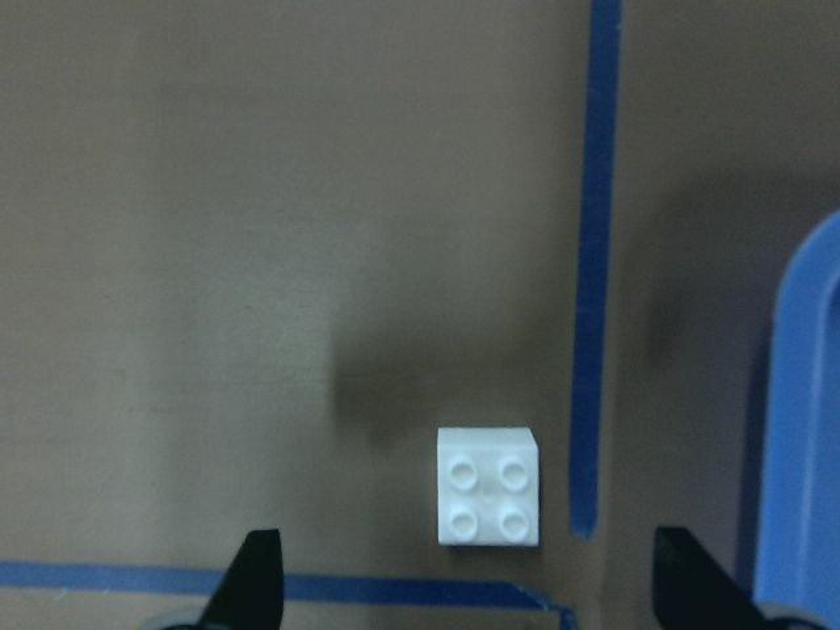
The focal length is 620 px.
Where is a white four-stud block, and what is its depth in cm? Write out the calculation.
Pixel: (488, 466)
Opposite edges: (437, 486), (537, 486)
Size in pixels = 537 - 437 = 100 px
Real size ≈ 3.3 cm
Distance from the camera = focal length * real size / size in pixels = 620 * 3.3 / 100 = 20.5 cm
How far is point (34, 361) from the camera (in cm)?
22.1
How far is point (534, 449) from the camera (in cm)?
20.5
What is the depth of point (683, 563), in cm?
12.2
